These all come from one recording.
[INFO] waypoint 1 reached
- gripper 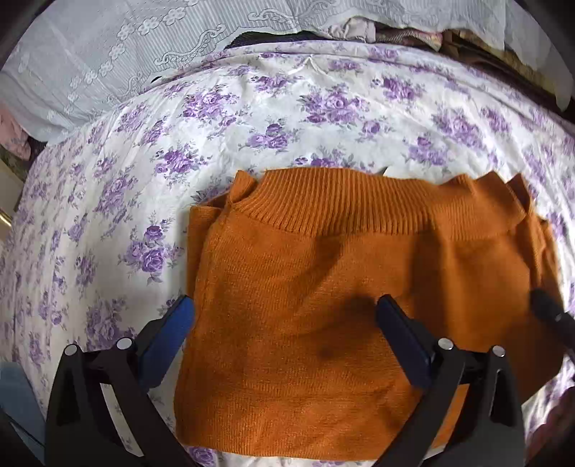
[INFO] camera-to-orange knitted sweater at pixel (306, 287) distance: 124 millimeters
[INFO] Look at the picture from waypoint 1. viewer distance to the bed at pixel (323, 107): 215 millimeters
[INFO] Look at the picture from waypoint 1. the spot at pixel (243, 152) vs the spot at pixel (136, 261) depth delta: 48 millimeters
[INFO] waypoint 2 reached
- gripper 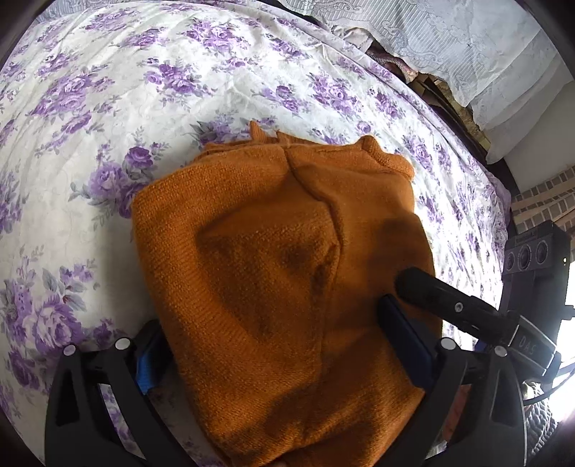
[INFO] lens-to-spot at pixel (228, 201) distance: 83 millimeters
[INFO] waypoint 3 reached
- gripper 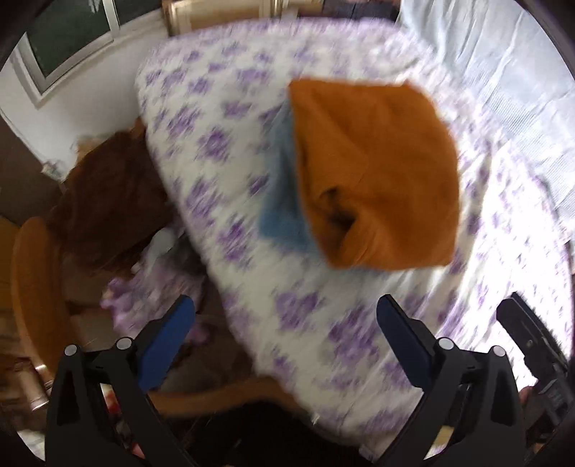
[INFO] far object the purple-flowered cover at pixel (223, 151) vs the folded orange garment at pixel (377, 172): the purple-flowered cover
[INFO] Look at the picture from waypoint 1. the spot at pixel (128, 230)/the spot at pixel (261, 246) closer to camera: the spot at pixel (261, 246)
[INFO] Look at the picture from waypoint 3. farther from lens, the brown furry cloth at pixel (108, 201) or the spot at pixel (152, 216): the spot at pixel (152, 216)
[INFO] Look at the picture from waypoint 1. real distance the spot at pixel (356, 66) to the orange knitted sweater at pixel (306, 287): 275 millimeters
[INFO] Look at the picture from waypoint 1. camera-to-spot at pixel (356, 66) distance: 212 millimeters
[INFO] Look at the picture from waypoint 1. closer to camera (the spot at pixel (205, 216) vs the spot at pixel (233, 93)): the spot at pixel (205, 216)
